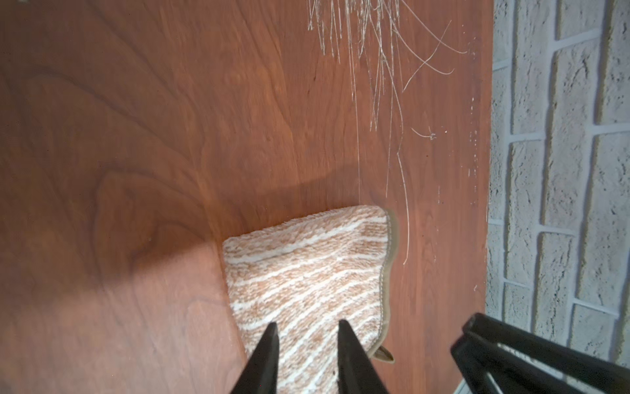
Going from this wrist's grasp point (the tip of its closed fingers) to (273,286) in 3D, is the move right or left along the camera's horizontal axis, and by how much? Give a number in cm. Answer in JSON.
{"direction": "left", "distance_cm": 2.4}

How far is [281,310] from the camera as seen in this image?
0.15 m

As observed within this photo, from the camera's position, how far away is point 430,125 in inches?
9.82

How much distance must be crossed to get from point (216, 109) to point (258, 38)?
0.164 feet

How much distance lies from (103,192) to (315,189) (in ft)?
0.39

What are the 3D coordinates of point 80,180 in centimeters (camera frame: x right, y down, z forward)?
(-10.2, -0.9, 9.8)

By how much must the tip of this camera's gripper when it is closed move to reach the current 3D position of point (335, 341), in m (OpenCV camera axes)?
(0.019, 0.054, 0.080)

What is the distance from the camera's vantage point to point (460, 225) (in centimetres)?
31.8

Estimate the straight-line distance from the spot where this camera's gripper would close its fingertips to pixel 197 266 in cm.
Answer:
7.5

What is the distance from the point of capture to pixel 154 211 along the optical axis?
114 mm

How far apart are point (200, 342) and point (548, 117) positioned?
1.708ft

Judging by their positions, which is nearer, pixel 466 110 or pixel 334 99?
pixel 334 99

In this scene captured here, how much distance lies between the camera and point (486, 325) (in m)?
0.13

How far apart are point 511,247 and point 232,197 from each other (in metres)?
0.52

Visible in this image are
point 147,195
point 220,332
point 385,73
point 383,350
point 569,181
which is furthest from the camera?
point 569,181

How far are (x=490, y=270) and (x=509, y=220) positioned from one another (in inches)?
4.22

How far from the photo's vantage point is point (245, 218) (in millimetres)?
141

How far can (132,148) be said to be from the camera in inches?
4.20

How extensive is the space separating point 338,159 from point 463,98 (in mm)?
227

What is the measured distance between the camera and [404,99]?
218mm

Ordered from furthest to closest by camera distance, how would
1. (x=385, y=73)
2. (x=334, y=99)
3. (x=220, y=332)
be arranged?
(x=385, y=73)
(x=334, y=99)
(x=220, y=332)

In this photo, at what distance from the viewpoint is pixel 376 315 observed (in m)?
0.20

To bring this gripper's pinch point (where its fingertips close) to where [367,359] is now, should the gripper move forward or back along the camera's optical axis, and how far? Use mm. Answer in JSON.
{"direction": "back", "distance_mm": 24}

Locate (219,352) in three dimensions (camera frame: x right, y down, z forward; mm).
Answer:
(-58, 90, 140)

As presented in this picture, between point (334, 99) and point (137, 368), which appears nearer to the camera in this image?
point (137, 368)

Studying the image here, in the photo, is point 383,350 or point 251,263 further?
point 383,350

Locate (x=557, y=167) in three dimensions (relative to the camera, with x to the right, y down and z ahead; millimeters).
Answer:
(385, -50, 343)
